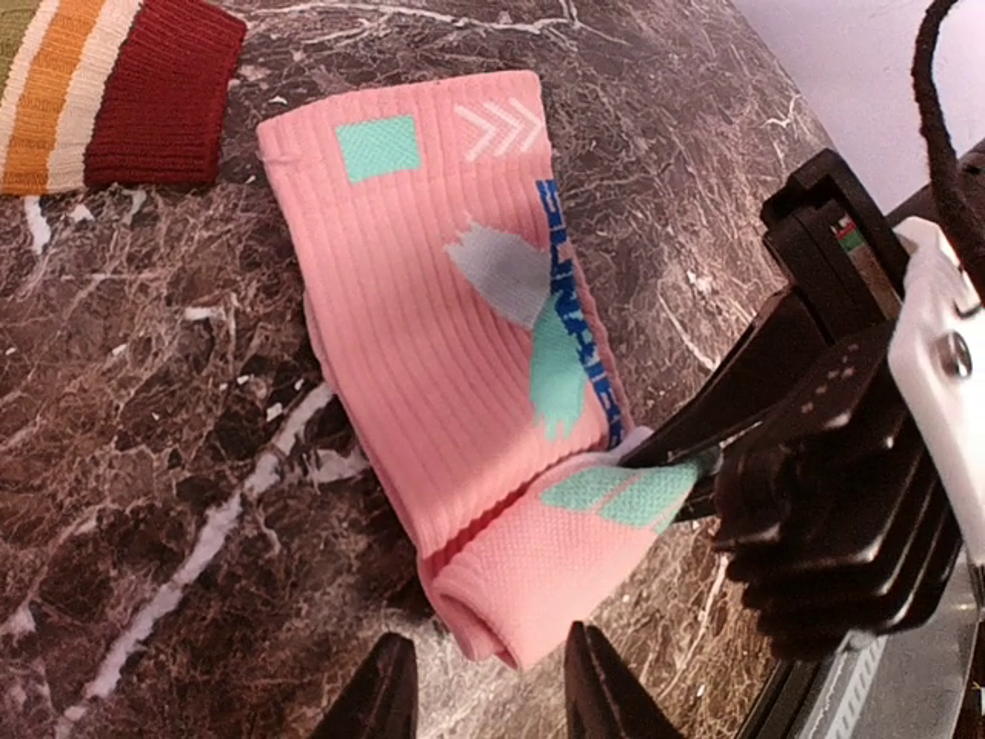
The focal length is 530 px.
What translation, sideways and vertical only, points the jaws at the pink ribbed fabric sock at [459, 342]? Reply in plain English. 0.8 cm left and 3.3 cm up in the end effector's frame.
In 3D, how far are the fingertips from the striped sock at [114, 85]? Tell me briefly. Roughly 17.8 cm.
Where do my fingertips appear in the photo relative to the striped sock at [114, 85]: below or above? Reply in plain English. In the photo, the fingertips are below the striped sock at [114, 85].
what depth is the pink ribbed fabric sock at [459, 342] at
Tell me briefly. Somewhere near 14.3 cm.
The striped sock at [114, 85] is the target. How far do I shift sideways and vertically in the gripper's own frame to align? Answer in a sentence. The alignment correction needed for the striped sock at [114, 85] in the gripper's frame is 11.1 cm left and 11.5 cm up.
